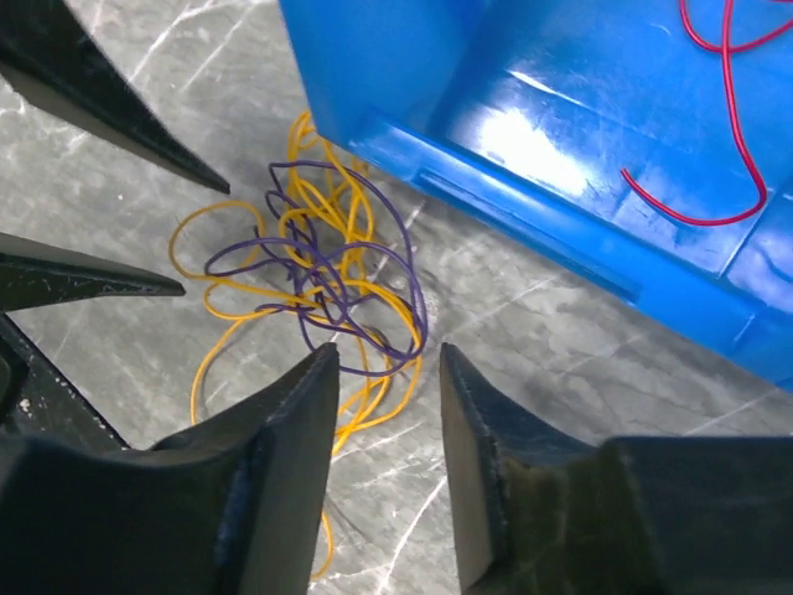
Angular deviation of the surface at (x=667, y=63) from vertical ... 89°
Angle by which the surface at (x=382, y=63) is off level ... 89°
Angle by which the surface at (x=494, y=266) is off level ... 0°
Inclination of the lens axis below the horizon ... 69°
